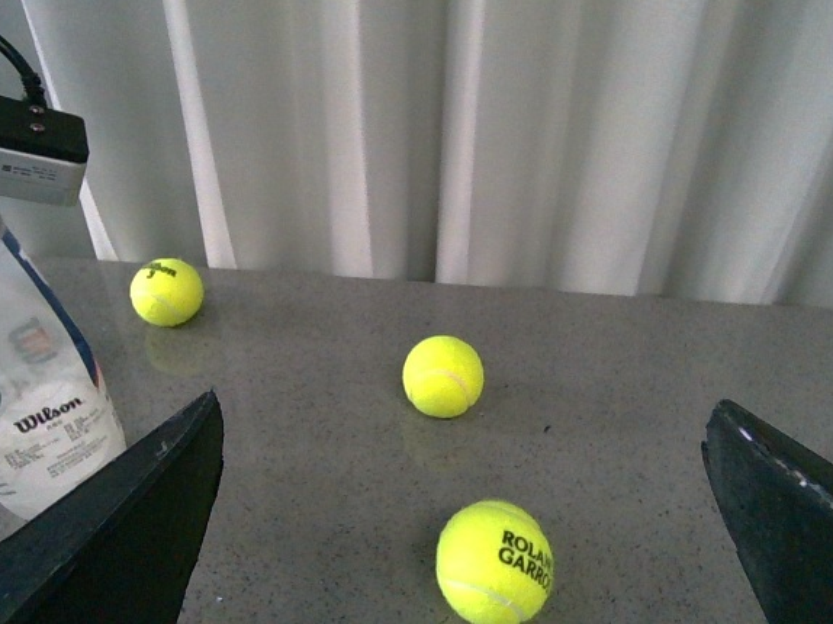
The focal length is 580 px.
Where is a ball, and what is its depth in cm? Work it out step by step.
Pixel: (495, 565)
Edges: (437, 561), (552, 561)
Apparent size = 552 − 437 = 115 px
Real size ≈ 6.5 cm
Distance from the camera = focal length × real size / apparent size = 580 × 6.5 / 115 = 32.8 cm
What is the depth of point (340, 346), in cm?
58.5
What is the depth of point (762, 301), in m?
0.68
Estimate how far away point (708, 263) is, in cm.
68.8
